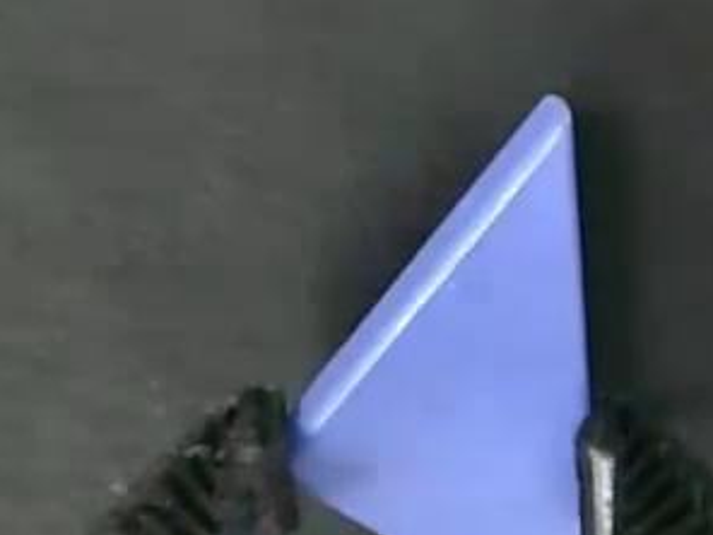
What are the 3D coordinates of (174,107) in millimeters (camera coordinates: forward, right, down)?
(119, -19, -17)

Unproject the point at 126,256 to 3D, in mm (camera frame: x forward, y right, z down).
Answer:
(128, -26, -1)

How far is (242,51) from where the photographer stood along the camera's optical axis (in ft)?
0.379

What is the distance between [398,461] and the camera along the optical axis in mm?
124

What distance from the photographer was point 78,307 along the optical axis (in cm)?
13.2

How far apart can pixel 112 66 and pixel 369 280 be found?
0.117 ft

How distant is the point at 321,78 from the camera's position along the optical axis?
116 millimetres

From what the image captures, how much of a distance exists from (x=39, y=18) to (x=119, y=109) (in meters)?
0.012

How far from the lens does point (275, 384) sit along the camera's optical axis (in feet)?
0.436

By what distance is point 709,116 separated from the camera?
4.38 inches

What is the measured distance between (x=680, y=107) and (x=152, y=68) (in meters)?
0.055

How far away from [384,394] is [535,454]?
0.063ft

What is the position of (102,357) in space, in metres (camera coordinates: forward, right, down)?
(0.135, -0.030, 0.011)

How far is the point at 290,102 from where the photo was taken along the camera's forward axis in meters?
0.117

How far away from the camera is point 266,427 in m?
0.119

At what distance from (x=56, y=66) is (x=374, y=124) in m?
0.034

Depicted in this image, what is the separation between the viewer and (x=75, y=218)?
12.7 centimetres
